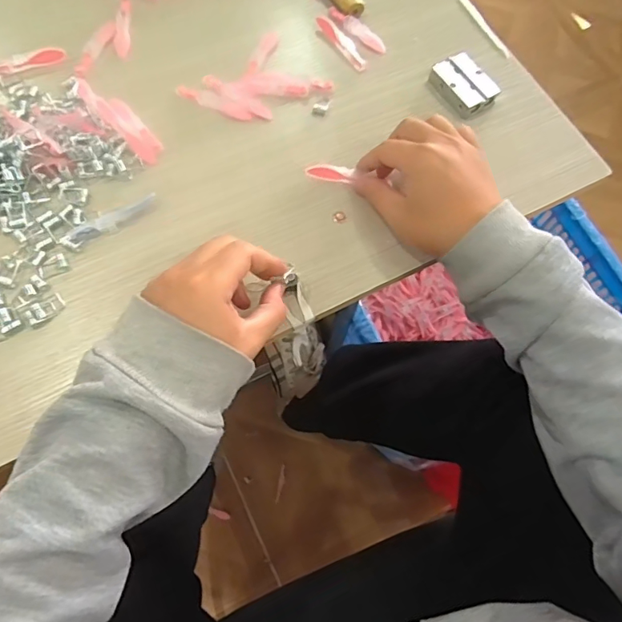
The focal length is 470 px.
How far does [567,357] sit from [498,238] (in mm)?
102

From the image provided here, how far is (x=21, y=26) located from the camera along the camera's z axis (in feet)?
1.692

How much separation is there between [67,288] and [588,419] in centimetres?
42.4

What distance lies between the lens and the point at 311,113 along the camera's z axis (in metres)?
0.474

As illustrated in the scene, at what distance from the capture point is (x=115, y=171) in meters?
0.441

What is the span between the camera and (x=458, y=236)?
1.189ft

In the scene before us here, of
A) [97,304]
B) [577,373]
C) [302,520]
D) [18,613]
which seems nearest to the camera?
[18,613]

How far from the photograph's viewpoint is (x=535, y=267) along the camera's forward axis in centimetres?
35.0

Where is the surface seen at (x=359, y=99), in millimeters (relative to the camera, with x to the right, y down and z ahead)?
(50, -216, 485)

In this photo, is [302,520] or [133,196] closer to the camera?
[133,196]

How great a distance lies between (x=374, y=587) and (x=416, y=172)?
529 millimetres

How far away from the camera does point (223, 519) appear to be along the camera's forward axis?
1036mm

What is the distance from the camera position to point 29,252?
410 mm

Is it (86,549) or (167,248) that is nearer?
(86,549)

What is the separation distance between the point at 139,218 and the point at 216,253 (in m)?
0.143

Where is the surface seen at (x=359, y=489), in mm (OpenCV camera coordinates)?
(111, 406, 1076)

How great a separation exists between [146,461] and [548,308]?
29.6 cm

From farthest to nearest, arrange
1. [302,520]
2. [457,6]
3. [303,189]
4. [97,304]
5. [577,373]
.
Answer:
[302,520], [457,6], [303,189], [97,304], [577,373]

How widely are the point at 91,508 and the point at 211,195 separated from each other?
27.4cm

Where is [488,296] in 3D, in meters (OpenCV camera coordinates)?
(0.142, -0.011, 0.375)

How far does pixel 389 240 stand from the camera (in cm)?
42.8

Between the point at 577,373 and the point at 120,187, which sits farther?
the point at 120,187

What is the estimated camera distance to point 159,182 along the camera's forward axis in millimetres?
438
